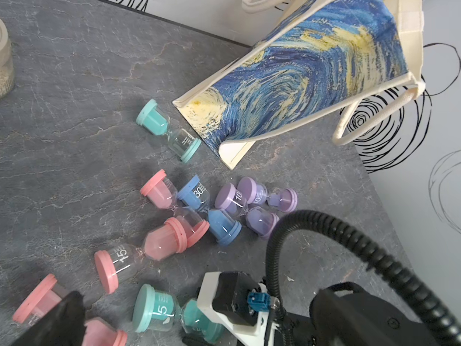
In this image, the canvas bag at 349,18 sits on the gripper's right.
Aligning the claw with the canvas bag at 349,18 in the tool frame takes 0.16 meters to the right and 0.09 meters up.
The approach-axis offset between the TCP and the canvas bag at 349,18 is 0.24 meters.
